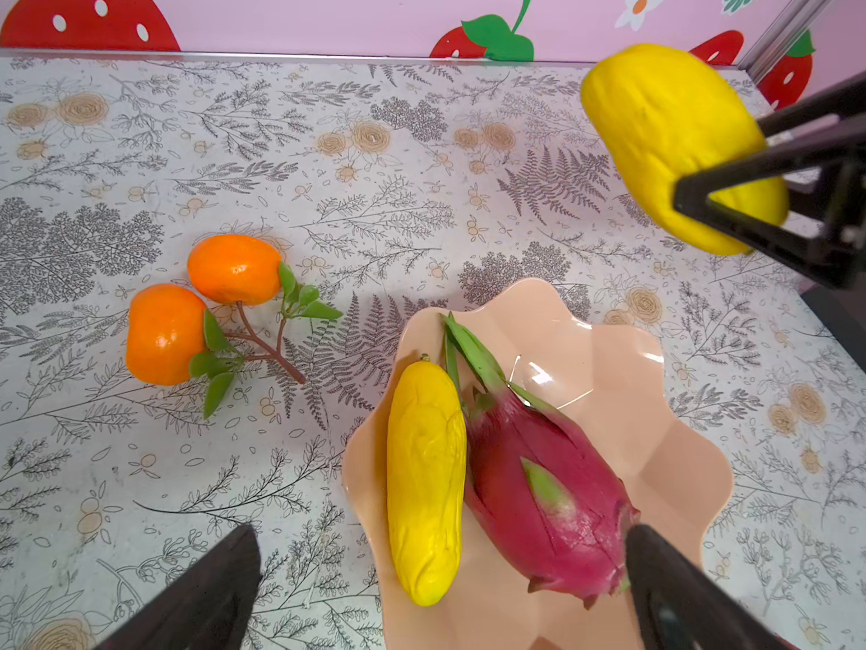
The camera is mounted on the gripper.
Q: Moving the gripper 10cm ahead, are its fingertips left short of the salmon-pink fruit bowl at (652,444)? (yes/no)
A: yes
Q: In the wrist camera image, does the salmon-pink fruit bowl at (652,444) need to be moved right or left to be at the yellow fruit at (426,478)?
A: left
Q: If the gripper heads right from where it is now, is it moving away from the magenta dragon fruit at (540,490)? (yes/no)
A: no
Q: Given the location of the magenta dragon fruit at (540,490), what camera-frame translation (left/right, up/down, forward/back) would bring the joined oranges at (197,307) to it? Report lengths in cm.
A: right: 21.6cm, down: 9.5cm, back: 4.5cm
